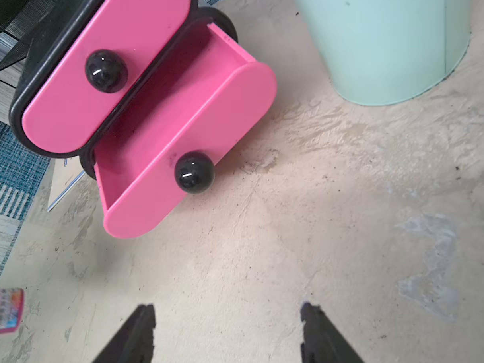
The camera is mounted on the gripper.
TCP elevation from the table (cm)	12.7
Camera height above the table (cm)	21.5
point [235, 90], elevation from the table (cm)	9.9
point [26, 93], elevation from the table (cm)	18.4
